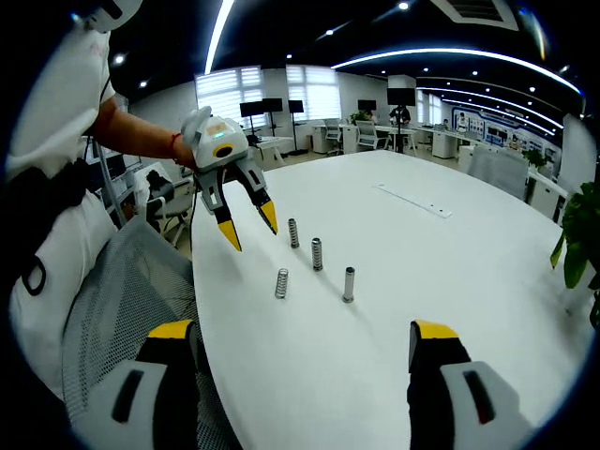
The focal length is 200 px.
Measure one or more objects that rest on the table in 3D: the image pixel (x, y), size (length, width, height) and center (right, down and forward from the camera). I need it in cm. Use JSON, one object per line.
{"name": "silver metal pin", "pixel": [348, 296], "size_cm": [1.3, 0.7, 5.7], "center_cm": [6.5, 8.2, 24.9]}

